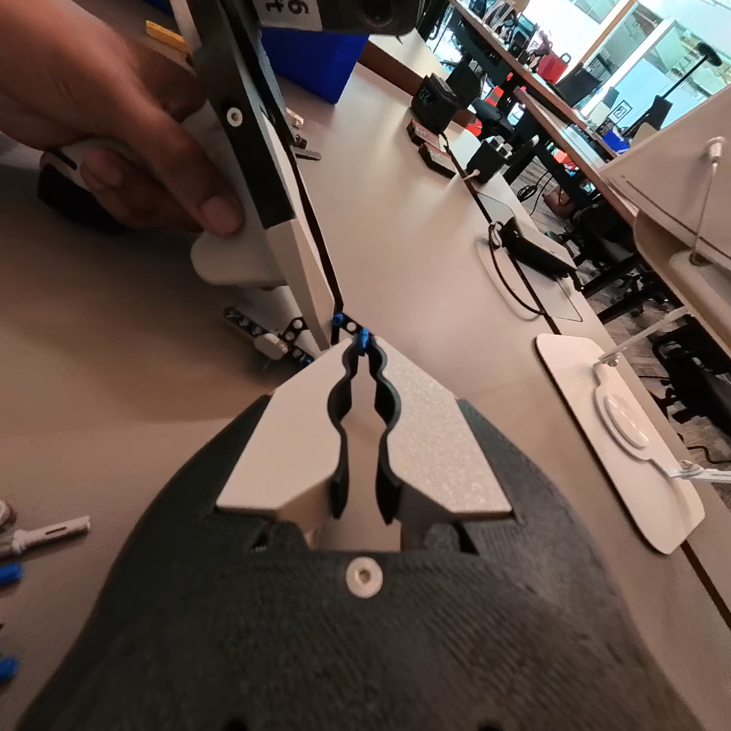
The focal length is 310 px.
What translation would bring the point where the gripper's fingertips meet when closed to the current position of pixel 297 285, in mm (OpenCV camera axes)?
(-31, -22, -12)

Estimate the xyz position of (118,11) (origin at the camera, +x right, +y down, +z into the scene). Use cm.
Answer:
(-21.4, -30.8, 26.6)

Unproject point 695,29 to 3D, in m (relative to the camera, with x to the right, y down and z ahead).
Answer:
(5.093, -5.181, 4.729)

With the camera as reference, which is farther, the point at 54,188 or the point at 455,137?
the point at 455,137

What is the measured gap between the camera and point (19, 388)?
11.7 centimetres

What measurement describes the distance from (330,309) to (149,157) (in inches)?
3.61

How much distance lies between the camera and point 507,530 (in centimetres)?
6.0

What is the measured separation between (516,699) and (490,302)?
34.2 cm

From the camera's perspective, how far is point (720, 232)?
0.680 feet

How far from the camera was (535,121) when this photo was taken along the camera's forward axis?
1844mm

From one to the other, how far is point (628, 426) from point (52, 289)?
0.470 meters

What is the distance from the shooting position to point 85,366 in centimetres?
13.1

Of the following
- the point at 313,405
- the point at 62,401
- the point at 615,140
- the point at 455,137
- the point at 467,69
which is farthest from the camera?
the point at 615,140

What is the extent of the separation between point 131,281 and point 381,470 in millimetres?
165

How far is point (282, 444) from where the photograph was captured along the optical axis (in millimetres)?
78

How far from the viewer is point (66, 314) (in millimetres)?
137

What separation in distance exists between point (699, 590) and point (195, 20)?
0.492 meters

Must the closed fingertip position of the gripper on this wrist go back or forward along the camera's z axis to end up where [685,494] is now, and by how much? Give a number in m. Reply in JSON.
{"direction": "forward", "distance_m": 0.177}

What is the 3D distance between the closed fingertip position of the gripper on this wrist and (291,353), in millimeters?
43

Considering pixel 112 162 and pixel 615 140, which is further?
pixel 615 140

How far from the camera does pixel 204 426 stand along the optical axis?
0.142m

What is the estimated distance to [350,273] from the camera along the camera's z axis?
0.248m

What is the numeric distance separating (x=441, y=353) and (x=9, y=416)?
242 millimetres

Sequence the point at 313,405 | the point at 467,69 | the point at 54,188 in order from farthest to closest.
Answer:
the point at 467,69 → the point at 54,188 → the point at 313,405

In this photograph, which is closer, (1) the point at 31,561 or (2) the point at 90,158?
(1) the point at 31,561

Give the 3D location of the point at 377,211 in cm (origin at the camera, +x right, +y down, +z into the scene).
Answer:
(1.2, -16.0, 31.8)

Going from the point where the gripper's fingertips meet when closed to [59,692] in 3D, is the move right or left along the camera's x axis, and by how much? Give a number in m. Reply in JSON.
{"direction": "left", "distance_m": 0.041}
